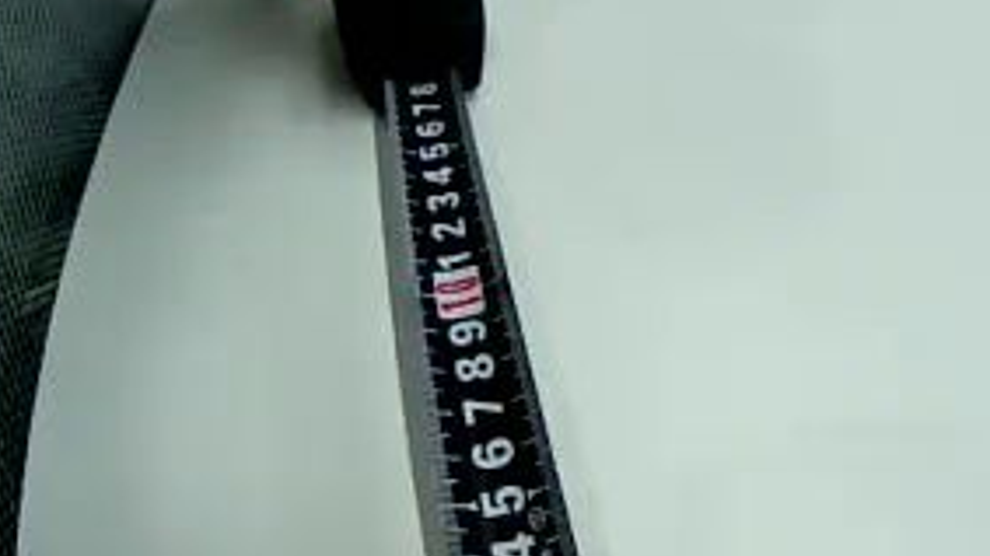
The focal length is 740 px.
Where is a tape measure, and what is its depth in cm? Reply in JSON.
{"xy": [488, 477], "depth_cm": 13.9}
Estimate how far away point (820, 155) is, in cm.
20.5
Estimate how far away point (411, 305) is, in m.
0.169
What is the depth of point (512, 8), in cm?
25.6
